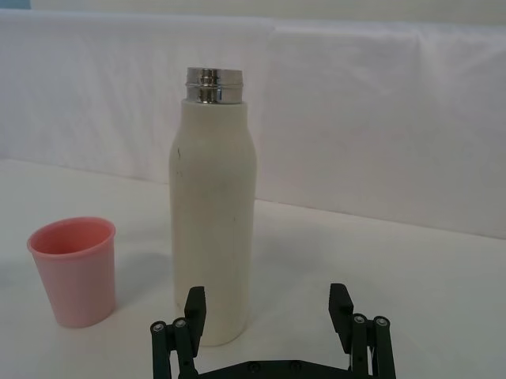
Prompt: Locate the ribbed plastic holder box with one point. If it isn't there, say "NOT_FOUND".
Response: NOT_FOUND

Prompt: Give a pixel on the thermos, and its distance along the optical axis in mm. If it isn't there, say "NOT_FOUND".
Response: (213,213), 223 mm

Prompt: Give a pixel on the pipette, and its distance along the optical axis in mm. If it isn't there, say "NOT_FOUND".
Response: NOT_FOUND

